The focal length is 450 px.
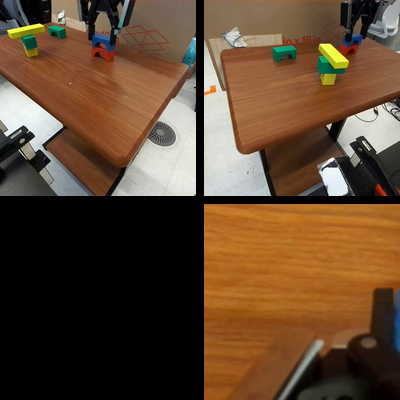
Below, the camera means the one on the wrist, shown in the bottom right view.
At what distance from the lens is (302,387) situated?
0.11 metres

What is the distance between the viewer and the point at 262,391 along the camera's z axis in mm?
106

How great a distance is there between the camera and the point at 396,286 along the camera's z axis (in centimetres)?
21.7

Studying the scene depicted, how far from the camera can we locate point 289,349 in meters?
0.12

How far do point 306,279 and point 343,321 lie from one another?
2.8 cm

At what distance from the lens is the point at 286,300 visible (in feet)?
0.77

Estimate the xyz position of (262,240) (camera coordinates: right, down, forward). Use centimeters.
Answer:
(-1.9, -3.0, 22.7)

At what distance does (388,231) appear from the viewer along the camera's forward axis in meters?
0.21

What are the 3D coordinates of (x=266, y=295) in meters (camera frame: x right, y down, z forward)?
(-0.017, -0.003, 0.236)

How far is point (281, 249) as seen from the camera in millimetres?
226

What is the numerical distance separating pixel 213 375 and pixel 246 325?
3.5cm

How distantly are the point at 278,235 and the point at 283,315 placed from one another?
0.04 meters

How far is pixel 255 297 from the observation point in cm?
23.8

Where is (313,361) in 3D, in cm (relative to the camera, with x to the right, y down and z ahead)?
(0.3, 1.5, 11.8)

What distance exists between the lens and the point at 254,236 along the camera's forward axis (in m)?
0.23

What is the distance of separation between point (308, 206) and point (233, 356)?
0.09 m

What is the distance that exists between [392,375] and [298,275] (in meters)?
0.13
